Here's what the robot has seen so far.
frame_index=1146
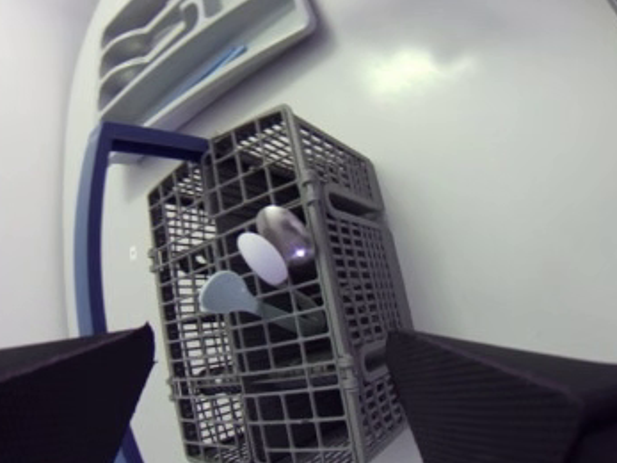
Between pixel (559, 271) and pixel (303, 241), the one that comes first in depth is pixel (303, 241).
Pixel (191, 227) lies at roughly 0.277 meters from the camera.
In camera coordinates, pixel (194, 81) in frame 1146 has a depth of 0.472 meters.
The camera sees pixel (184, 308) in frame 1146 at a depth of 0.268 meters.
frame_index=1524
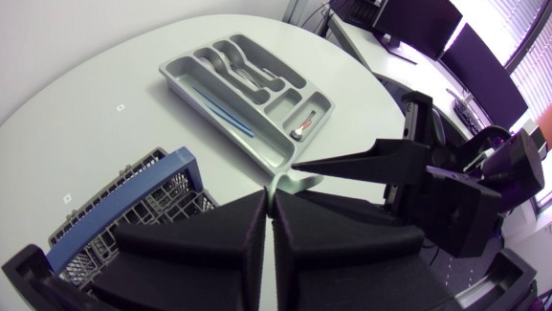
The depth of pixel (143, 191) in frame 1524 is 0.136 meters.
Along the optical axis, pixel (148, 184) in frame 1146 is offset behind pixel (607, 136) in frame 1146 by 0.290 meters.
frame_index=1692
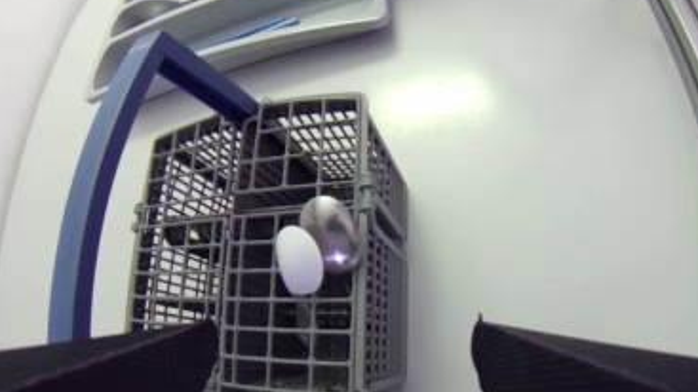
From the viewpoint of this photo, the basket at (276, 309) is 0.206 meters away.
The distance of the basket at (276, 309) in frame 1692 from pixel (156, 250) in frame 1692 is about 0.085 meters.
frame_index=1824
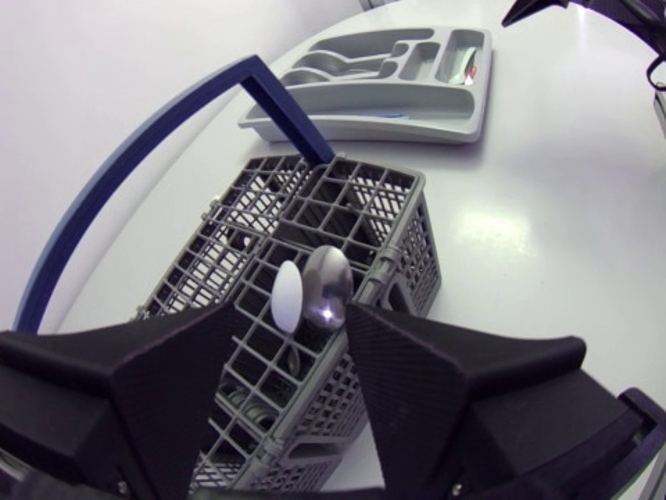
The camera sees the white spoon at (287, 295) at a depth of 0.128 meters.
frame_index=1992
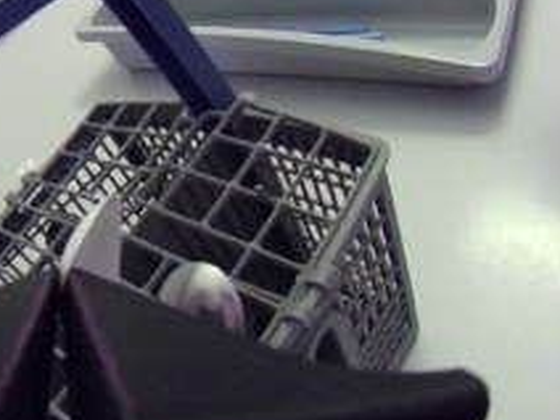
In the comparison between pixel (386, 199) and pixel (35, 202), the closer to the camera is pixel (386, 199).
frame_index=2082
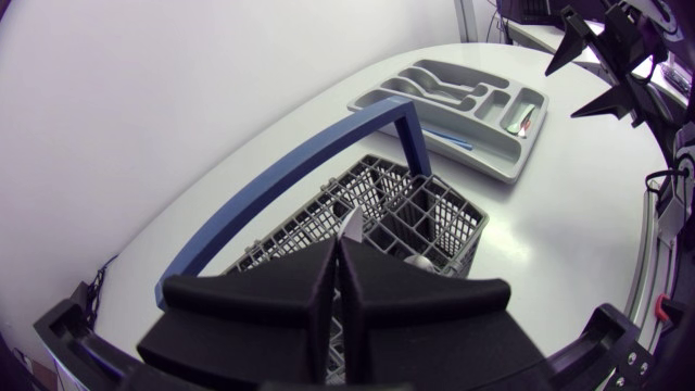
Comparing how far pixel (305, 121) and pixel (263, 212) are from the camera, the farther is pixel (305, 121).
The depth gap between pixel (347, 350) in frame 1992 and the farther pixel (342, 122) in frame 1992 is 0.180 meters.
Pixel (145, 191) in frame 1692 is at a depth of 0.253 meters.
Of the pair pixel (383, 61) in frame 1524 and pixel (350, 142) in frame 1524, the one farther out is pixel (383, 61) in frame 1524.
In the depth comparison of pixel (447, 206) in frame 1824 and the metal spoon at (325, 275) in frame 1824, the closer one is the metal spoon at (325, 275) in frame 1824.
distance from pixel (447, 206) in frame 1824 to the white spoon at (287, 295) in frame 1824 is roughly 0.213 meters
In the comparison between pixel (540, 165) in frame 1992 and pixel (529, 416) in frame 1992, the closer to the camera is pixel (529, 416) in frame 1992.
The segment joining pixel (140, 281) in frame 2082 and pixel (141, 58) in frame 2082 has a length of 0.553 meters.
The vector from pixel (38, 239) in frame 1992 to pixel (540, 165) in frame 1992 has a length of 0.256 meters.
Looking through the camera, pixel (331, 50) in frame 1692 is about 0.401 meters away.
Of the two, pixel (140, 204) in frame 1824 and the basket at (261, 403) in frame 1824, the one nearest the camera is the basket at (261, 403) in frame 1824.
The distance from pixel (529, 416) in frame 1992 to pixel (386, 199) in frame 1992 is 0.121 meters.
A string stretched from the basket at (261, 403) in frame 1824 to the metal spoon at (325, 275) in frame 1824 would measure 0.068 meters.
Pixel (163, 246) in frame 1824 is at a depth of 0.456 meters.
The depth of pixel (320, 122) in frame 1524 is 0.497 meters.
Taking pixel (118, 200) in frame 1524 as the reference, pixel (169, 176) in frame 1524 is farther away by 0.030 meters.
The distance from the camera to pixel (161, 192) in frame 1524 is 0.228 meters.
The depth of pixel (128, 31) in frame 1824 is 0.451 meters.
